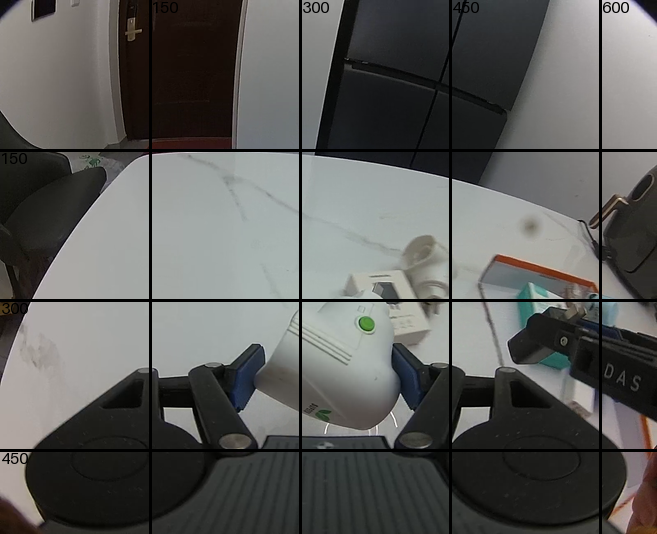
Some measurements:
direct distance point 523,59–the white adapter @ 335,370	1583 mm
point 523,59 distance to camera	901 mm
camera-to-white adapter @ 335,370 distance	112 mm
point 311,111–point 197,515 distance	1282 mm
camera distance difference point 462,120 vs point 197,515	1116 mm
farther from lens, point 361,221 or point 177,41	point 177,41
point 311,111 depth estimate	1095 mm
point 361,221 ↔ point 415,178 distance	201 mm
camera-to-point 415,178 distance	530 mm
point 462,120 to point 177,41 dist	1768 mm
